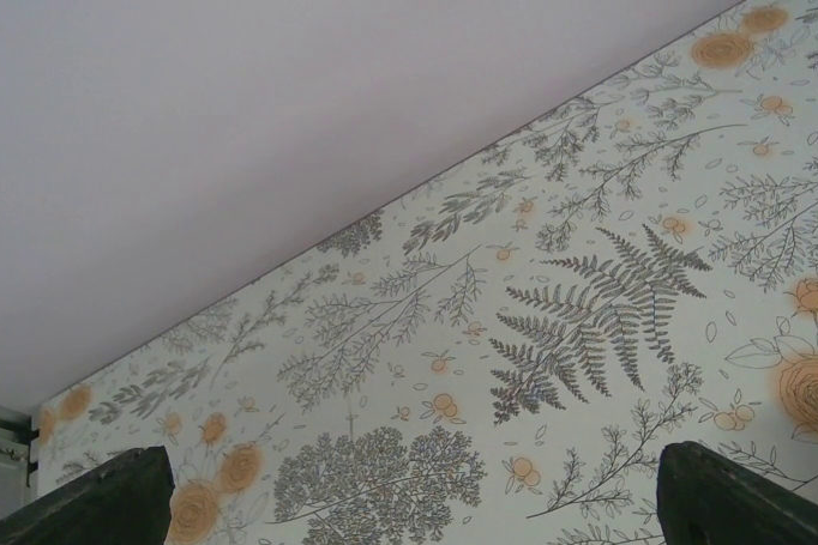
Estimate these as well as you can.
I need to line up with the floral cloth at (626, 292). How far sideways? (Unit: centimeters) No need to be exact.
right: 13
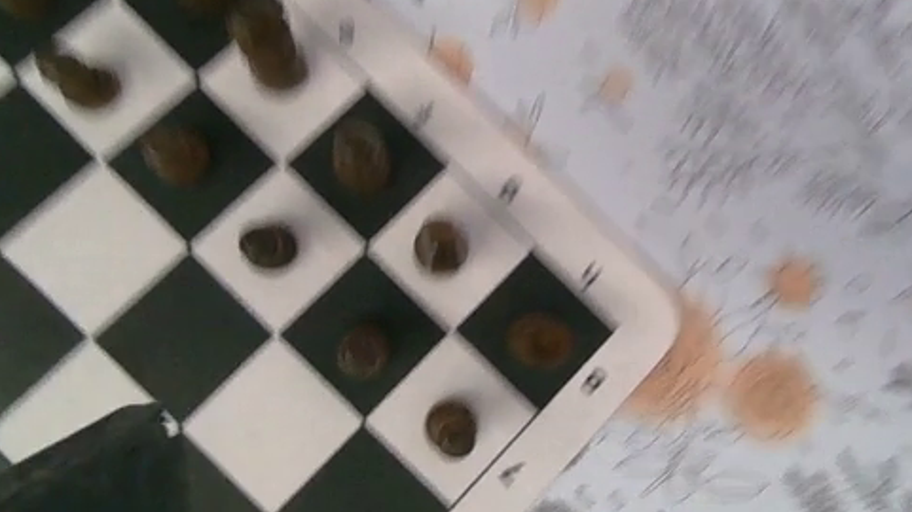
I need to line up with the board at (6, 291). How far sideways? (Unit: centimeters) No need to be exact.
left: 16
